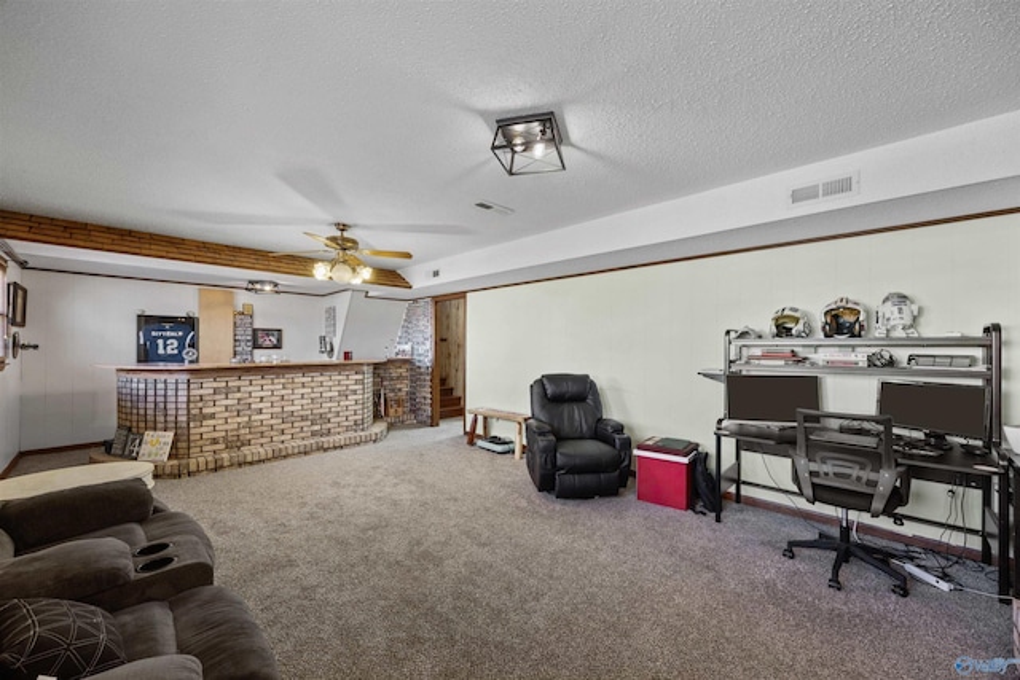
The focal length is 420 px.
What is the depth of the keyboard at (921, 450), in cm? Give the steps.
Endpoints: (893, 446), (942, 454)
Actual size ≈ 31.2 cm
Size in pixels = √((942 - 893)² + (454 - 446)²) = 50 px
Distance from the camera = focal length · actual size / size in pixels = 420 · 31.2 / 50 = 262.1 cm
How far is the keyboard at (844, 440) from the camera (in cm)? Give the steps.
Endpoints: (811, 434), (879, 443)
Actual size ≈ 40.5 cm
Size in pixels = √((879 - 811)² + (443 - 434)²) = 69 px
Distance from the camera = focal length · actual size / size in pixels = 420 · 40.5 / 69 = 246.5 cm
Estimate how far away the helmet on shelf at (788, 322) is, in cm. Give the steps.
Endpoints: (770, 322), (810, 322)
Actual size ≈ 32.7 cm
Size in pixels = 810 - 770 = 40 px
Distance from the camera = focal length · actual size / size in pixels = 420 · 32.7 / 40 = 343.4 cm
